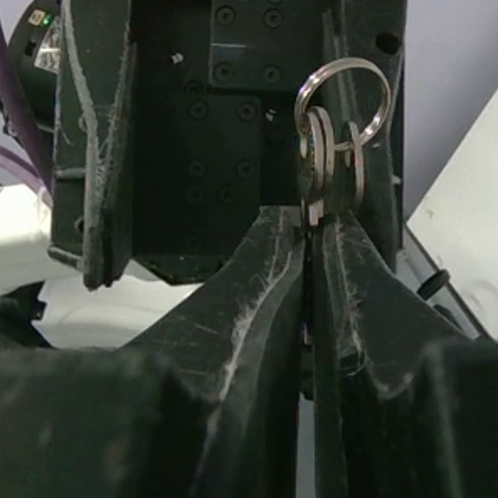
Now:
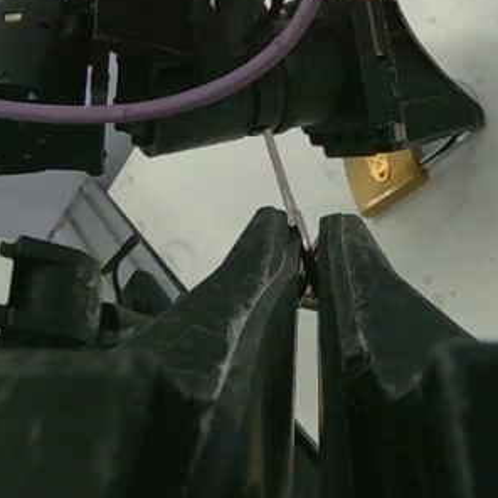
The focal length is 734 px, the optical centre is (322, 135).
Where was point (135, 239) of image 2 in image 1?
[435, 275]
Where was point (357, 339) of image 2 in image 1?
on the gripper
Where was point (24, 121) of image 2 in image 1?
moved
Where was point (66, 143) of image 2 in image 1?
moved
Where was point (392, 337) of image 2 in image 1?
on the gripper
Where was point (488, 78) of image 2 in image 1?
out of view
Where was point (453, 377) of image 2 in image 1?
on the gripper
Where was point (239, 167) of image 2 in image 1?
out of view
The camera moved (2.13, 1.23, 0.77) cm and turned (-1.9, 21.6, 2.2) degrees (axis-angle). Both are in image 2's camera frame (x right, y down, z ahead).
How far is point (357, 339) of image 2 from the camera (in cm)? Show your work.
In image 1: it moves with the camera, so can't triangulate
Depth ≈ 8.1 cm
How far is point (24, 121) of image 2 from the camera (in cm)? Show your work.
In image 1: it moved, so can't triangulate
Depth ≈ 29.2 cm
